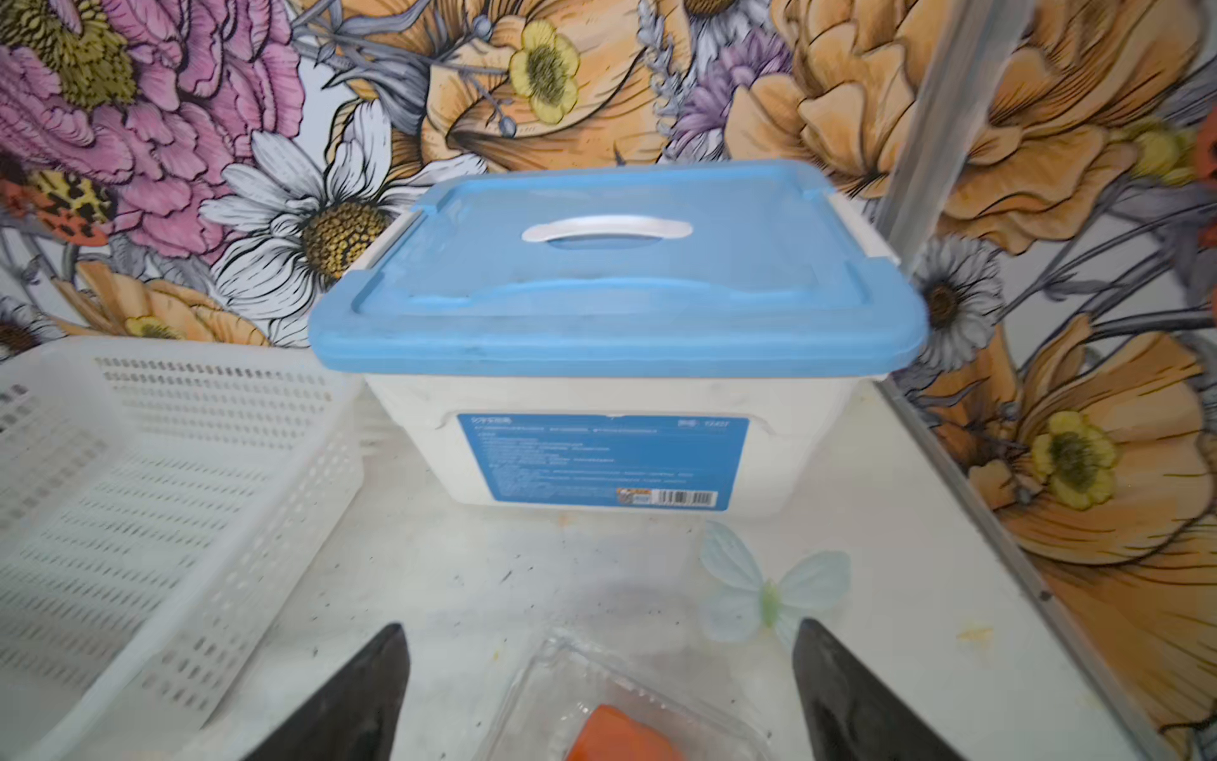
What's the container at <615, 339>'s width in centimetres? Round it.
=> 32
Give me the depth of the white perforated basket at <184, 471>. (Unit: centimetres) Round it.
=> 41
